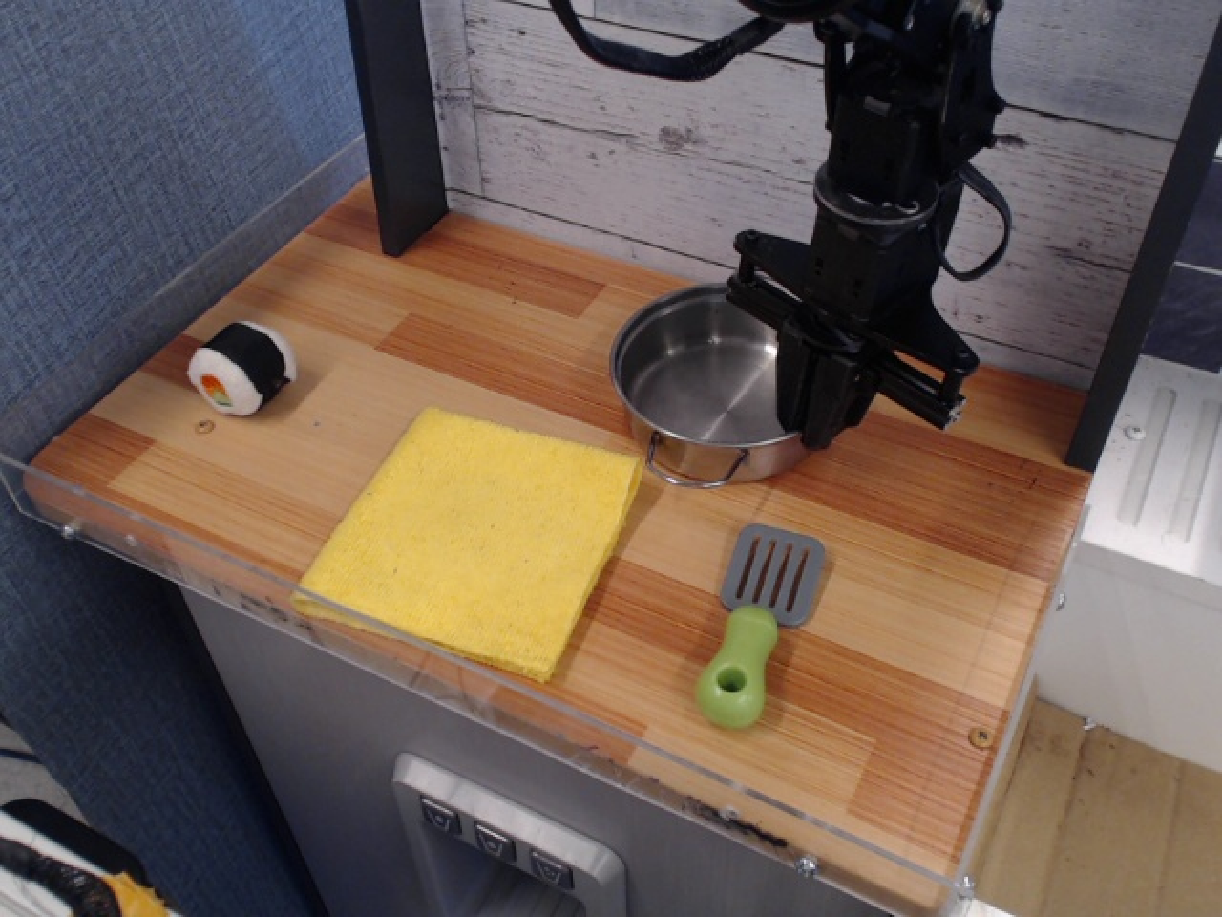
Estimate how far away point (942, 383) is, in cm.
40.0
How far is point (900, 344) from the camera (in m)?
0.397
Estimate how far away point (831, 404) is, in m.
0.429
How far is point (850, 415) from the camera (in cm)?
42.7
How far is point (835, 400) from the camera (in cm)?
42.6
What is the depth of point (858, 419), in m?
0.455
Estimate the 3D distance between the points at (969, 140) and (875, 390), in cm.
9.8
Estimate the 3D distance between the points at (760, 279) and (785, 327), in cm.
3.2
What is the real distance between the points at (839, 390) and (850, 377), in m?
0.009
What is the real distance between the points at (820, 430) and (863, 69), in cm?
13.3
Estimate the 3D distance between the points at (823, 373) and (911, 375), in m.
0.044
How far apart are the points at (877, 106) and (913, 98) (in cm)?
1.2
